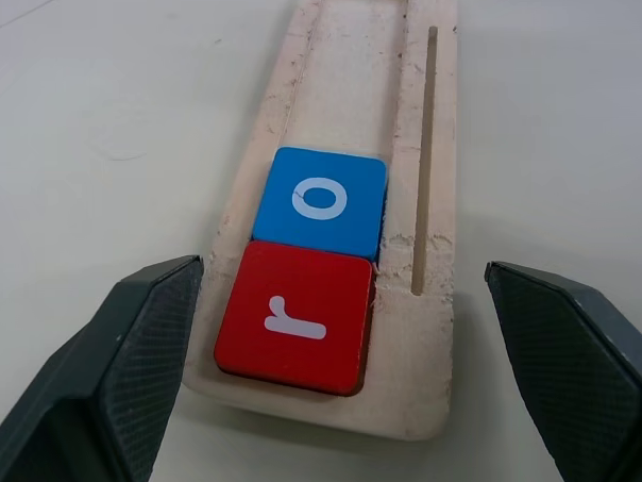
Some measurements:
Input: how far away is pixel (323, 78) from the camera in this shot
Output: Close to 5.7 in.
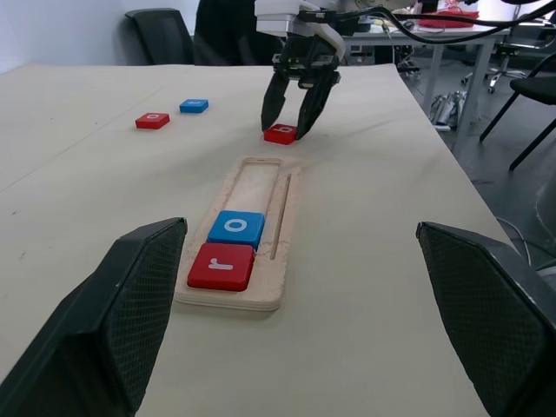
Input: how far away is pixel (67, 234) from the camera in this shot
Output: Close to 9.0 in.
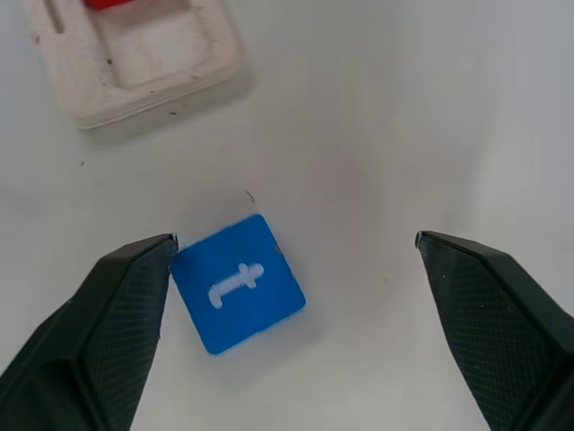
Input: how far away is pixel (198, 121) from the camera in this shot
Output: Close to 5.0 in.
